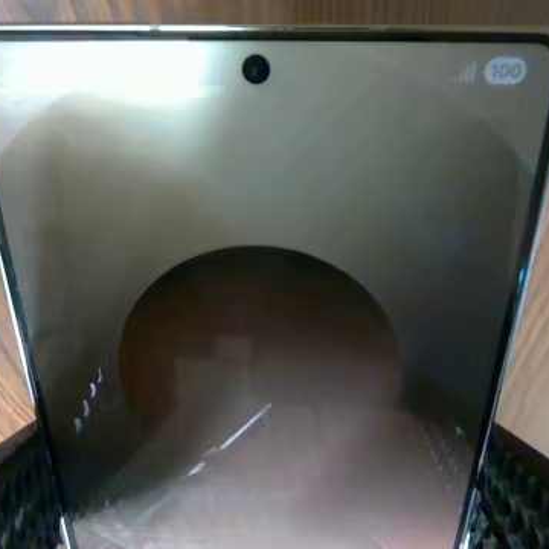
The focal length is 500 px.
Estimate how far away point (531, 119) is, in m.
0.06
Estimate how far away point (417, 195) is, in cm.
7.1
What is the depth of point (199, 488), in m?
0.09
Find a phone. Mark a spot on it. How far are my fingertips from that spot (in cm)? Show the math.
Where the fingertips would meet: at (270, 450), depth ≈ 9.5 cm
Phone: at (266, 185), depth ≈ 7.2 cm
Ahead = object depth - fingertip depth = 7.2 - 9.5 = -2.3 cm
Right of the fingertips ≈ 0.0 cm
Down from the fingertips ≈ -4.7 cm
Straight-line distance = √(ahead² + right² + down²) = √((-2.3)² + 0.0² + (-4.7)²) = 5.2 cm
